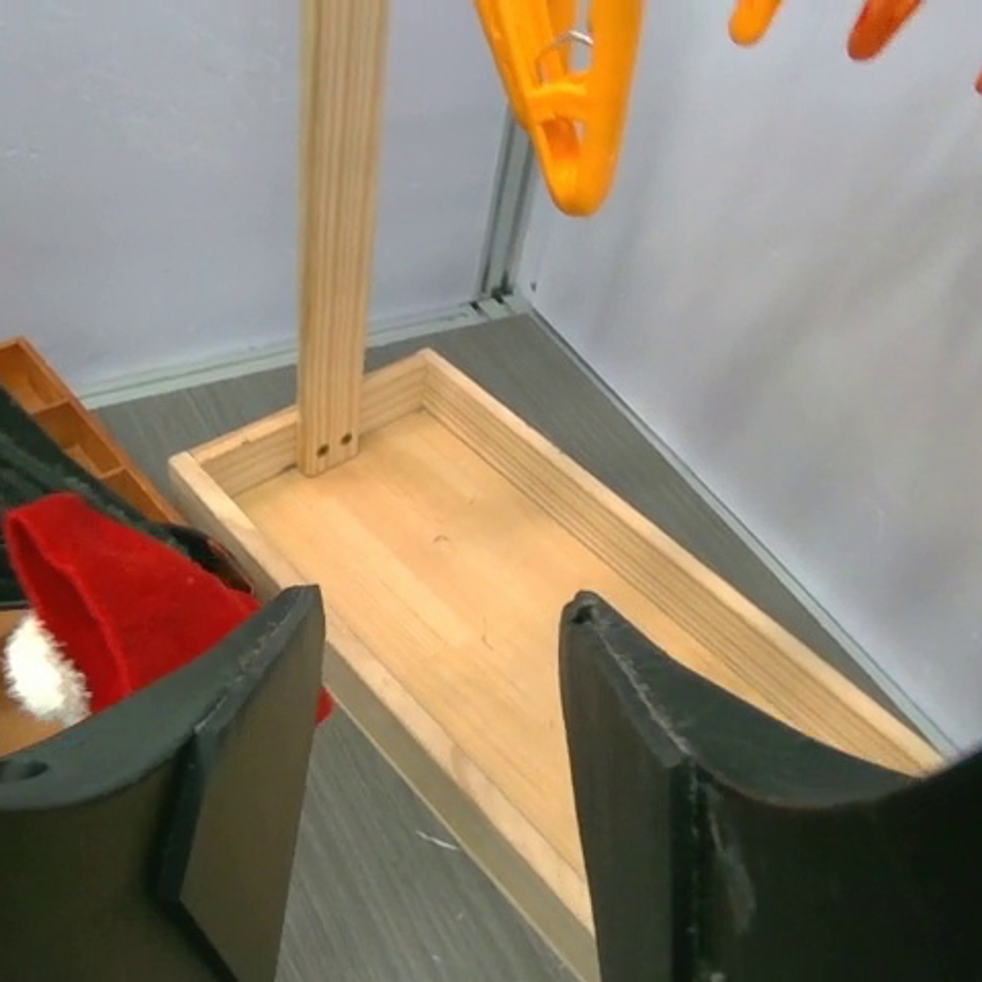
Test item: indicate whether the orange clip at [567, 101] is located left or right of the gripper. Right.
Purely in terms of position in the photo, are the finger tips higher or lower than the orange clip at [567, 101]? Lower.
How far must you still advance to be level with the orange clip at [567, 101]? 9.5 cm.
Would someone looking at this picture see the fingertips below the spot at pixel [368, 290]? Yes.
